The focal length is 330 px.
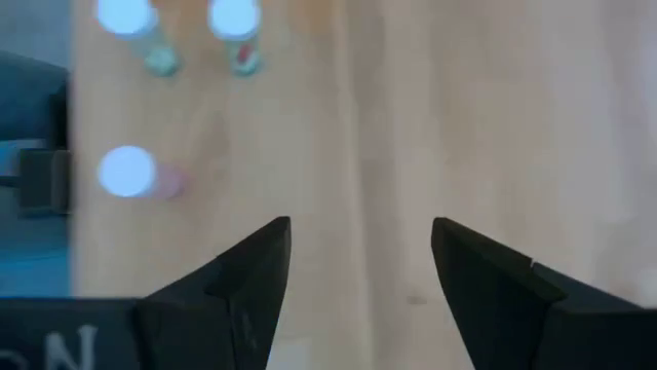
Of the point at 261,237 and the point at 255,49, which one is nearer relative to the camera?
the point at 261,237

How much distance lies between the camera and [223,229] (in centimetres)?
23.1

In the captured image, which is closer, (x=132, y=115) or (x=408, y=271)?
(x=132, y=115)

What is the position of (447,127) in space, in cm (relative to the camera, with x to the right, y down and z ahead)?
(10.9, -5.1, 30.9)

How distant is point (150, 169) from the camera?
0.170 metres

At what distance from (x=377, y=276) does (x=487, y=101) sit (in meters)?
0.196

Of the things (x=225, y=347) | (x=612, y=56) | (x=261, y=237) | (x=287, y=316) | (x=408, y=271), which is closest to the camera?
(x=225, y=347)

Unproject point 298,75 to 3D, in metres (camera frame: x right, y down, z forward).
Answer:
(-0.024, -0.080, 0.250)

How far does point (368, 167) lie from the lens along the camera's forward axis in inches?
11.61

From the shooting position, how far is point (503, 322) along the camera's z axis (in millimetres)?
73

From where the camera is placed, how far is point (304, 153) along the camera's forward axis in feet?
0.799

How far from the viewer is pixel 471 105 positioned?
315mm

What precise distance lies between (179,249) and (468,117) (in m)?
0.271

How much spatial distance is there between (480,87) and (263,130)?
0.215 metres

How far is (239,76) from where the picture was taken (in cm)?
24.3

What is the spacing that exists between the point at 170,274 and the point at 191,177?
67 mm

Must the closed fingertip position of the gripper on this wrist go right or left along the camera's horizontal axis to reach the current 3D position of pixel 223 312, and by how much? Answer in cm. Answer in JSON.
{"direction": "left", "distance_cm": 3.1}

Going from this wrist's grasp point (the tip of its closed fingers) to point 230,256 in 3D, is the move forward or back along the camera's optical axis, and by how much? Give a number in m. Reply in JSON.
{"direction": "back", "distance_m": 0.029}

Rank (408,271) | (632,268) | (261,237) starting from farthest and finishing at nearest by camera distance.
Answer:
(632,268), (408,271), (261,237)

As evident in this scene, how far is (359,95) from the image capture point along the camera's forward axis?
11.87 inches

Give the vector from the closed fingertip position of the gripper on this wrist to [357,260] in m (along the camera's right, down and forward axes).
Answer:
(0.010, 0.038, 0.130)

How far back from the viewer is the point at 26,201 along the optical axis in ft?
0.680

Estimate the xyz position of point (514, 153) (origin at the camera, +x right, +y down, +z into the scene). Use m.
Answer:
(0.177, -0.027, 0.315)

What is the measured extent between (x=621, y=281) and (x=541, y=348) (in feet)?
1.158

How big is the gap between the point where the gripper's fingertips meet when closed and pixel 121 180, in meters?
0.130

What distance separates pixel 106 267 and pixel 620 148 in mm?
463
